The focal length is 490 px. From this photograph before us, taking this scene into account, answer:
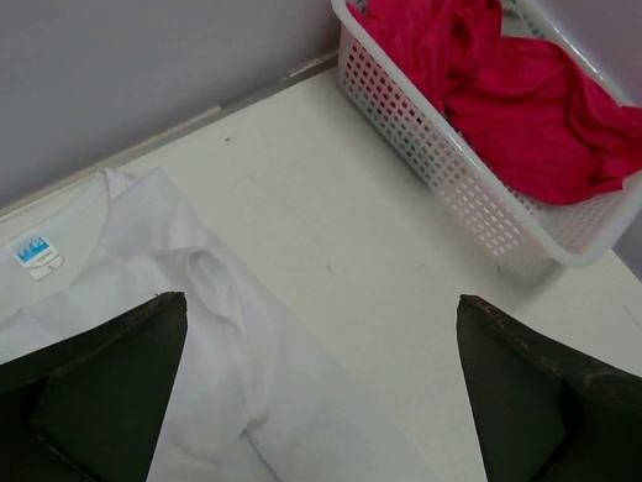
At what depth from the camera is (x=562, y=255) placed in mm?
405

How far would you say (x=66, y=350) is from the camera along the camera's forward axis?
9.9 cm

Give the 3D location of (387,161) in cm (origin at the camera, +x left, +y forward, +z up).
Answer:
(-7.1, 52.1, 8.5)

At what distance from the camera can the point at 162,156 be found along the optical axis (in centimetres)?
43.7

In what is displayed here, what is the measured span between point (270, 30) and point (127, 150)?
0.168 metres

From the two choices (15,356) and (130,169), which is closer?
(15,356)

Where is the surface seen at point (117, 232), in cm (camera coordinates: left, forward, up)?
(16.3, 39.5, 0.6)

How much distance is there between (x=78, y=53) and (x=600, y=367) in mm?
333

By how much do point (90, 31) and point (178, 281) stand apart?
18.8 centimetres

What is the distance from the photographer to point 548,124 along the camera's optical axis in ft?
1.769

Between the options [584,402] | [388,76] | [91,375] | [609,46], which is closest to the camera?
[584,402]

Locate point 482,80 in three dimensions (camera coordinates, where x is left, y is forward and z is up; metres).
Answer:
(-0.180, 0.537, 0.178)

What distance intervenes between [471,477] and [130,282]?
32.7 centimetres

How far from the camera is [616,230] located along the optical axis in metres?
0.441

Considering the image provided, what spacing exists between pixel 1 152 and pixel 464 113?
44.4 cm

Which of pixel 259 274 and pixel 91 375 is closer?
pixel 91 375

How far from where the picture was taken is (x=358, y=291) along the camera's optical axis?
0.444 metres

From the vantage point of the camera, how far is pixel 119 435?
107mm

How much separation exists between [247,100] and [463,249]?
27.0 centimetres

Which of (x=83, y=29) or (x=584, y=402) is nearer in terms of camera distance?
(x=584, y=402)

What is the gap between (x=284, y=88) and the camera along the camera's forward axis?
1.693ft

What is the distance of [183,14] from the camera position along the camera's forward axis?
347 millimetres

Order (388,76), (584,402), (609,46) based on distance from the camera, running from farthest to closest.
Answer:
(609,46), (388,76), (584,402)
